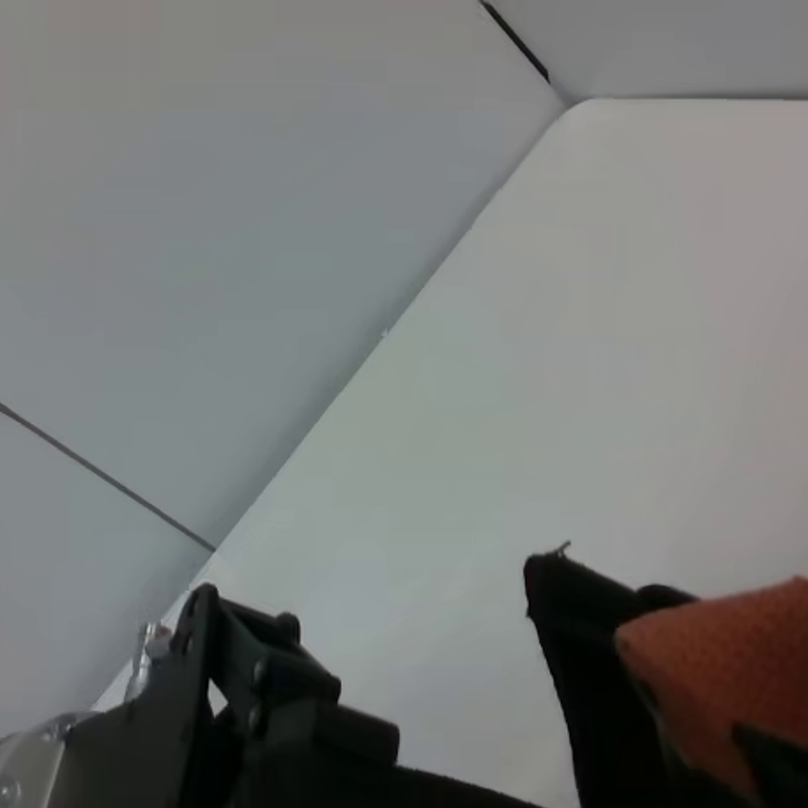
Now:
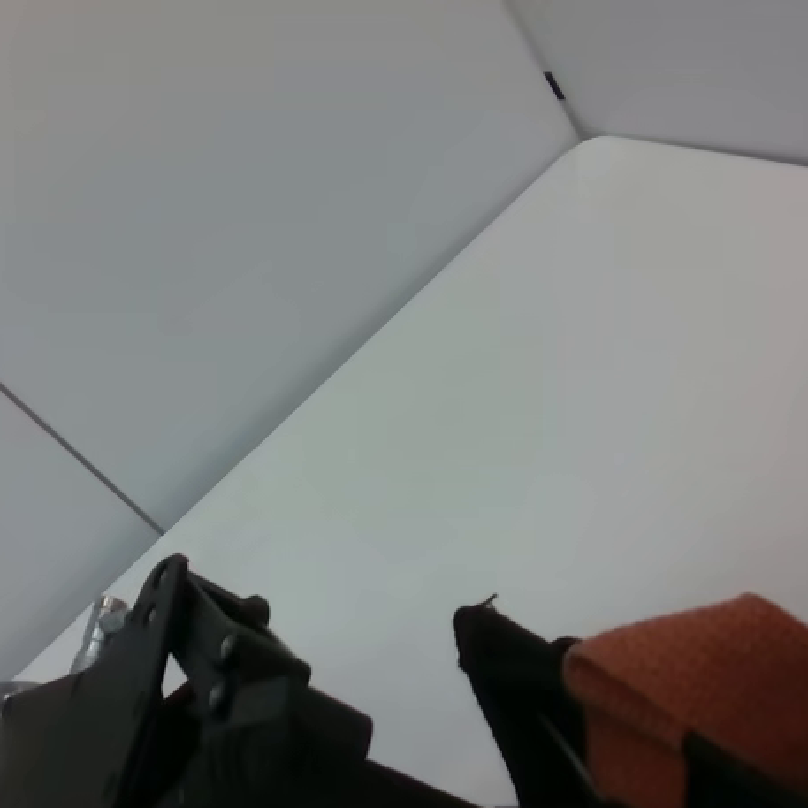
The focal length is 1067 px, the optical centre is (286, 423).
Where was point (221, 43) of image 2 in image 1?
[201, 72]
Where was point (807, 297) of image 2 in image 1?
[802, 236]
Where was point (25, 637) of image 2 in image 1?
[96, 666]
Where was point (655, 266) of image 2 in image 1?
[652, 224]
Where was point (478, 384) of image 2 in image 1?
[495, 364]
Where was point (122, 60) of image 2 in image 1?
[109, 104]
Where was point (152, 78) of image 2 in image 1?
[140, 116]
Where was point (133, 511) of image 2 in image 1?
[181, 532]
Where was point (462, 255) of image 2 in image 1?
[466, 239]
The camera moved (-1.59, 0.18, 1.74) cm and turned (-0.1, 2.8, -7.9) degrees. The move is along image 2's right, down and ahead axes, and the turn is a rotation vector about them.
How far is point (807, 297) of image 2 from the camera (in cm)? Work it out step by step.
Same point in image 1: (802, 236)
Lens distortion: small
Corrected for the turn = (802, 236) rotated by (0.1, -2.8, 7.9) degrees = (760, 306)
Parallax in x = 760 − 807 = -47 px
Pixels from centre = 760 − 286 = 474 px
Depth = (focal length × move right − pixels from centre × move ahead) ÷ parallax = (1067 × (-1.59) − 474 × 1.74) ÷ (-47) = (-1696.53 − 824.76) ÷ (-47) = -2521.29 ÷ (-47) = 53.6 cm
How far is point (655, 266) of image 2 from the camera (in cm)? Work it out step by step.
Same point in image 1: (652, 224)
Lens distortion: small
Corrected for the turn = (652, 224) rotated by (0.1, -2.8, 7.9) degrees = (618, 273)
Parallax in x = 618 − 655 = -37 px
Pixels from centre = 618 − 286 = 332 px
Depth = (focal length × move right − pixels from centre × move ahead) ÷ parallax = (1067 × (-1.59) − 332 × 1.74) ÷ (-37) = (-1696.53 − 577.68) ÷ (-37) = -2274.21 ÷ (-37) = 61.5 cm
